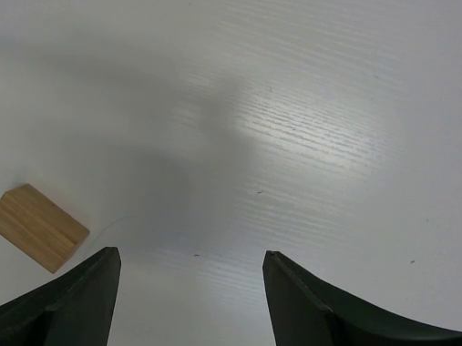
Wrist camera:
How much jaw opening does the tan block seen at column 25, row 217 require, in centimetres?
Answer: I'd say 3.9 centimetres.
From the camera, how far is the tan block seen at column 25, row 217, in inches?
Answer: I'd estimate 9.5 inches.
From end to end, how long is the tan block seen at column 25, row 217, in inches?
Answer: Estimated 2.4 inches.
